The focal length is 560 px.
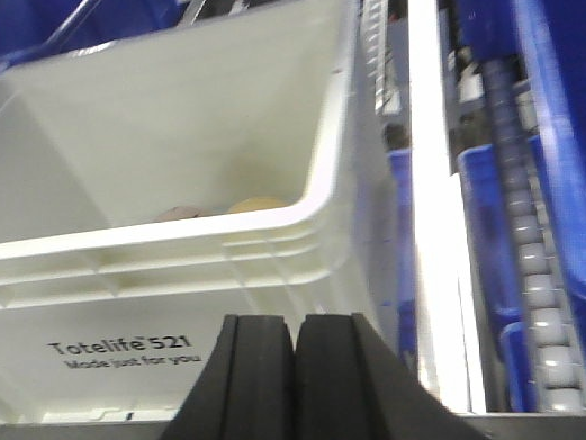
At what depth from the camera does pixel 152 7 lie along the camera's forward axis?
42.70 inches

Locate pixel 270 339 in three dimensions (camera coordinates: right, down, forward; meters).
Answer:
(-0.004, 0.023, 0.106)

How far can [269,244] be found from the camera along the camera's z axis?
309mm

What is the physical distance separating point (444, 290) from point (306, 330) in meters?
0.392

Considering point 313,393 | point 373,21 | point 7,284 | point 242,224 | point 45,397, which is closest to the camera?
point 313,393

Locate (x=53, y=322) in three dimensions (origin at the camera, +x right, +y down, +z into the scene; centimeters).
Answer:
(-17.2, 7.4, 40.5)

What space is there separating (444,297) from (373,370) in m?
0.398

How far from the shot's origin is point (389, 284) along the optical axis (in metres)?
0.468

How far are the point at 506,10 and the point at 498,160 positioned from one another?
0.672 ft

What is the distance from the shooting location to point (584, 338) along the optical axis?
34.8 cm

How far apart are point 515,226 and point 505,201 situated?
0.112 feet

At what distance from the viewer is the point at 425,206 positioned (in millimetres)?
550

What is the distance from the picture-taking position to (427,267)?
500 mm

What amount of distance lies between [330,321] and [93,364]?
1.265ft

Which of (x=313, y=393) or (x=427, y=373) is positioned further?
(x=427, y=373)

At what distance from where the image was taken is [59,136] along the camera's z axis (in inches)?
23.96

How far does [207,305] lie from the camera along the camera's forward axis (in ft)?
1.191

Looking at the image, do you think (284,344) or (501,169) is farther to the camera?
(501,169)

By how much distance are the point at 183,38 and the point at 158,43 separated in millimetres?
28

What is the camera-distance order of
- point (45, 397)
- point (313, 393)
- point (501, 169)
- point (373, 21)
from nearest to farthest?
point (313, 393), point (45, 397), point (501, 169), point (373, 21)

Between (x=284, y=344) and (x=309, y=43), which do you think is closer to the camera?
(x=284, y=344)

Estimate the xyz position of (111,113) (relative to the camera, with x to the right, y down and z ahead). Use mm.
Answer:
(-197, -117, 607)

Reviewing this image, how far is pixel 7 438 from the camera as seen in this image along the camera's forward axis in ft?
1.636
